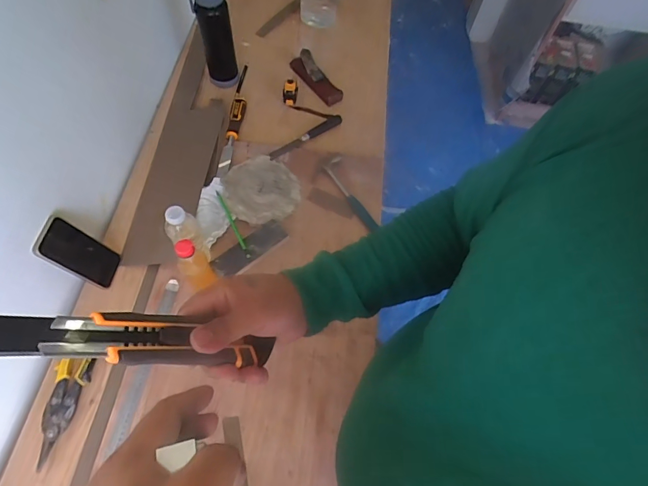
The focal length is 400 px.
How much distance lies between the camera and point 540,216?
0.23m

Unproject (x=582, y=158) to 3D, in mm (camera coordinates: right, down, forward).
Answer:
(147, -48, 229)

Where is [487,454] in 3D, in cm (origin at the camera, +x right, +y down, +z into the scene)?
(8.8, 11.4, 21.7)

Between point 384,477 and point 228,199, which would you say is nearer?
point 384,477

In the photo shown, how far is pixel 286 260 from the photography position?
873 millimetres

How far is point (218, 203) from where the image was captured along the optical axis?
0.90 meters

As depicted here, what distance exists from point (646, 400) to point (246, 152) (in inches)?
37.77

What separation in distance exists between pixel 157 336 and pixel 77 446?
556 millimetres

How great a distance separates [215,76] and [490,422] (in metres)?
1.16

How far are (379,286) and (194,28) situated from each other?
92.9cm

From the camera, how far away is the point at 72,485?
67.6cm

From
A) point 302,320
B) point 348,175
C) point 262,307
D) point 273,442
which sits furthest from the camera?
point 348,175

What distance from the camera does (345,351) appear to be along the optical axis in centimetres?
80.0

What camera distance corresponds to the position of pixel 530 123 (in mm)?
2066

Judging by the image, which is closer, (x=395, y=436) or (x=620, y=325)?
(x=620, y=325)

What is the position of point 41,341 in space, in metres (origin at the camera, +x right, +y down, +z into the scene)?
(-0.181, 0.063, 0.258)

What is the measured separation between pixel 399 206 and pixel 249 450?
127.1 cm

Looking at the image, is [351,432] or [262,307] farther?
[351,432]

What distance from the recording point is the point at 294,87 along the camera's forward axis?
1080 millimetres

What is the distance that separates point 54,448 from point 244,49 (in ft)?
3.59

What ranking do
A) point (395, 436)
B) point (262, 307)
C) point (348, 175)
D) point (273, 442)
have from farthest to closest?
point (348, 175)
point (273, 442)
point (262, 307)
point (395, 436)

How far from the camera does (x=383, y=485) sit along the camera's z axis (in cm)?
30.3

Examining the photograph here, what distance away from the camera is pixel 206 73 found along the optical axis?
3.684 feet
